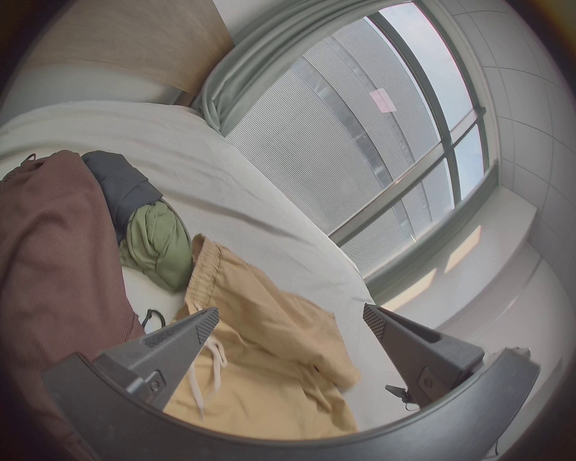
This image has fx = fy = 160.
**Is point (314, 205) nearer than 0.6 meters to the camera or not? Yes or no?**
no

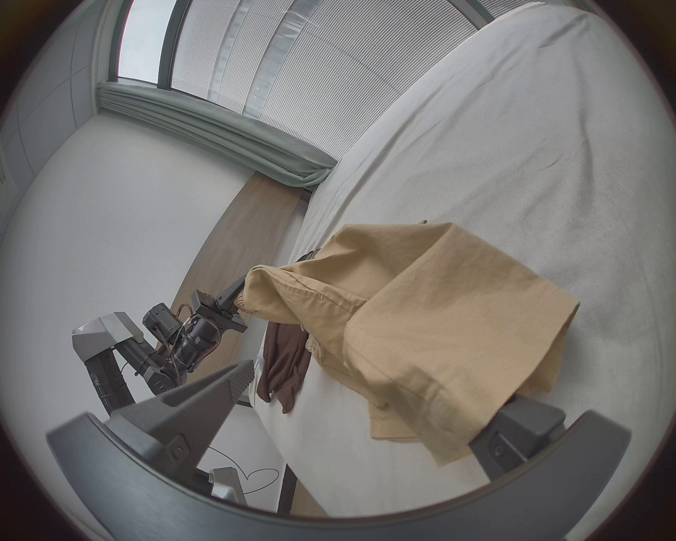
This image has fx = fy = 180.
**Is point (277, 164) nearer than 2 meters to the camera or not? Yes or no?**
yes

